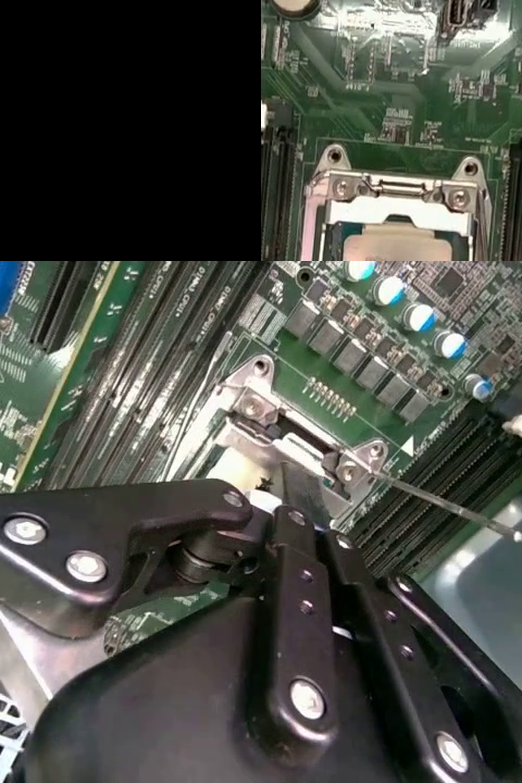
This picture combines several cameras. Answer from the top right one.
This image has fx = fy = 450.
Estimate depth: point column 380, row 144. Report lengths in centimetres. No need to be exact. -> approx. 18 centimetres
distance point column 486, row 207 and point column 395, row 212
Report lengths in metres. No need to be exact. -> approx. 0.04 metres
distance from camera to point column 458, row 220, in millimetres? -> approx. 176 millimetres
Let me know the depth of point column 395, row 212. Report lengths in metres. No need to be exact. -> approx. 0.17 metres
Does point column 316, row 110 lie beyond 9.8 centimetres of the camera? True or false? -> true
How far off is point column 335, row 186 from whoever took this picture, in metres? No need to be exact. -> approx. 0.17 metres
